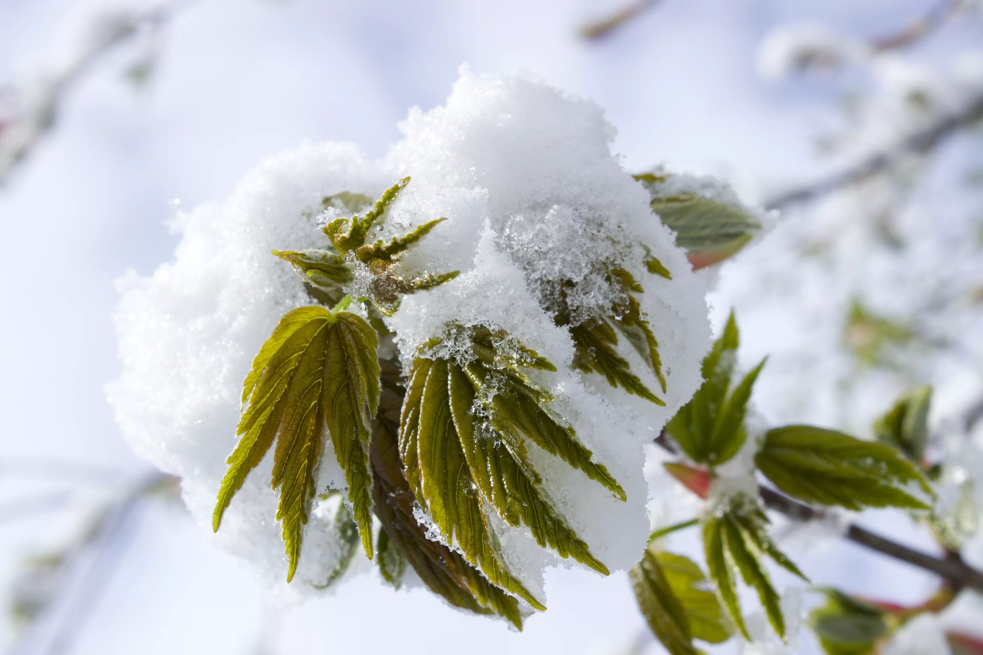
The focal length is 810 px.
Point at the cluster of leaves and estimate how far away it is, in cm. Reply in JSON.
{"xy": [406, 429], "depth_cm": 13.6}
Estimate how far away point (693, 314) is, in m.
0.154
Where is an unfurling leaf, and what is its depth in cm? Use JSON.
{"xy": [303, 410], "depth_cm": 13.9}
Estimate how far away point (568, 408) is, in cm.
13.0
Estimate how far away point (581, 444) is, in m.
0.126
